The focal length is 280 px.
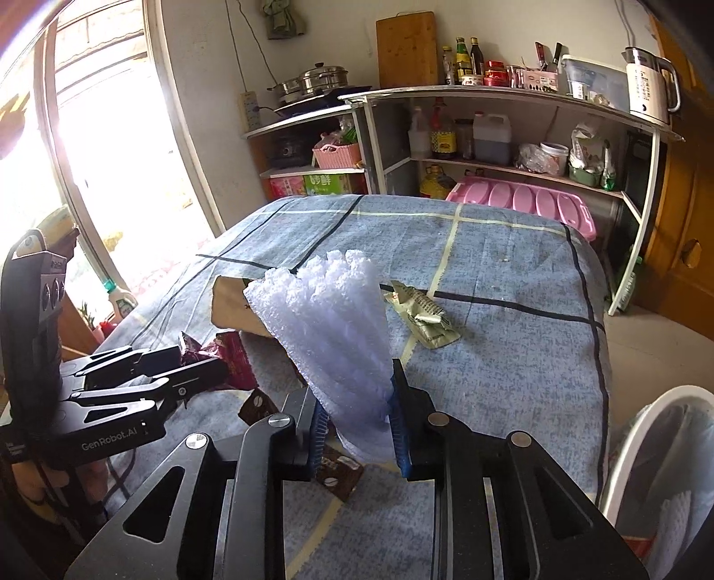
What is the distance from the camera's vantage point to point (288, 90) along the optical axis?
44.57 inches

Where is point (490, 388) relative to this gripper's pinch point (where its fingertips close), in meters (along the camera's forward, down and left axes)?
(0.034, 0.023, -0.091)

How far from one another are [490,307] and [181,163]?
1.458m

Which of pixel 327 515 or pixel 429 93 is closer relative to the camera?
pixel 327 515

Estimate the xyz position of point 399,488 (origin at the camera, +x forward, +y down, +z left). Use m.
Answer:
(0.131, 0.109, -0.026)

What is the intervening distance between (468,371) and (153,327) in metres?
0.371

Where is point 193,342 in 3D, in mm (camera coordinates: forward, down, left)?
(180, 32, 123)

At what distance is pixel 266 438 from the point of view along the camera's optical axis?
0.068 meters

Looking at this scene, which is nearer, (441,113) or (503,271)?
(503,271)

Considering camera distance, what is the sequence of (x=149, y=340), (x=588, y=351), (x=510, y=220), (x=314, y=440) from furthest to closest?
(x=510, y=220), (x=149, y=340), (x=588, y=351), (x=314, y=440)

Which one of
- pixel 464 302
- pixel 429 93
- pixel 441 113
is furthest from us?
pixel 441 113

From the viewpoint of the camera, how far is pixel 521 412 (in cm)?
14.3

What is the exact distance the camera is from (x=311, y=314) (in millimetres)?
84

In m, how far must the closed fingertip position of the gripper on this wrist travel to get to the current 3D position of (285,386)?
0.097

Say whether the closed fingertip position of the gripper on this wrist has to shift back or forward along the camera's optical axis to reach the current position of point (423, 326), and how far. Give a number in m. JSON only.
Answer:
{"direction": "forward", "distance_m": 0.090}

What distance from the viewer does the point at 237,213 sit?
1.327m

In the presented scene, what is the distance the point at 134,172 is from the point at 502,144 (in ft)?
10.282

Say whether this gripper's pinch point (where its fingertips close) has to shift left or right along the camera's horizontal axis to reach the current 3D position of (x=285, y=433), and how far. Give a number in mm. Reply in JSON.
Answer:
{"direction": "left", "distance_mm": 22}

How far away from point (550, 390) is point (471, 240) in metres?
0.206

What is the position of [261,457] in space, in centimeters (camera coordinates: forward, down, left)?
(6.1, 4.1, 2.5)

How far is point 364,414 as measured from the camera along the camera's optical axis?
3.75 inches

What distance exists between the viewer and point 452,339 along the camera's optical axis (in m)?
0.204

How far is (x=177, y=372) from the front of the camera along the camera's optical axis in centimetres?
13.4

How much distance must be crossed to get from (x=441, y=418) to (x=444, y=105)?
4.020 ft

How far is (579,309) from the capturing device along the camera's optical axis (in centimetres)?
19.1

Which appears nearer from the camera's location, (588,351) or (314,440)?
(314,440)

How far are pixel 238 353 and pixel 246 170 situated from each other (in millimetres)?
1400
